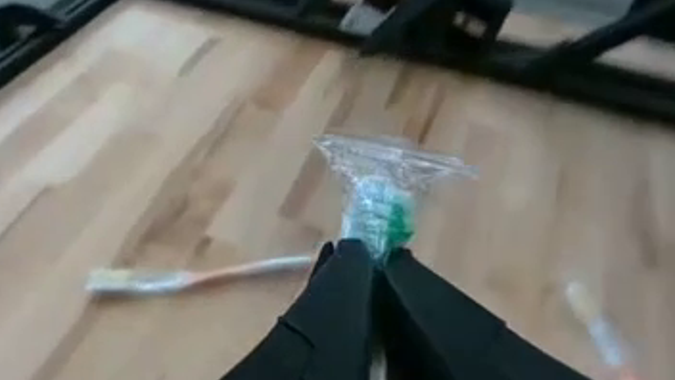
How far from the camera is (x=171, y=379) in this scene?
0.404 m

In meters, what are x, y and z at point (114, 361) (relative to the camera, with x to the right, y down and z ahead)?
(-0.147, 0.113, 0.408)

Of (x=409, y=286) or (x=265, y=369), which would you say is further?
(x=409, y=286)

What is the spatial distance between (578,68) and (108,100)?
0.503 metres

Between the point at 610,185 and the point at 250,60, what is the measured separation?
386 mm

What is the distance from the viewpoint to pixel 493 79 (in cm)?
69.3

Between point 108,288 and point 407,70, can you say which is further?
point 407,70

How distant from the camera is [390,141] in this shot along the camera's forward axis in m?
0.600

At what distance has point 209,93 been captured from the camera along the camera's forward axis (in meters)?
0.626

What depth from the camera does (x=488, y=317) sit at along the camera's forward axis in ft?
0.260

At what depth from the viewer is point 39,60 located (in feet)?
2.088

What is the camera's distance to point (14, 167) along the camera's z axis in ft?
1.711

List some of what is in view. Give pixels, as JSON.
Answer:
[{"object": "wrapped green toothbrush", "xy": [378, 204]}]

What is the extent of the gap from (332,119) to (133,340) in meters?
0.292

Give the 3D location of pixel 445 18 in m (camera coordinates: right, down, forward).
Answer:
(0.077, -0.124, 0.444)

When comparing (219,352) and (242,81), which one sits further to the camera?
(242,81)

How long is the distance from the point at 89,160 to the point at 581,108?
50.3 centimetres

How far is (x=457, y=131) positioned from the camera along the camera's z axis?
62.2 cm
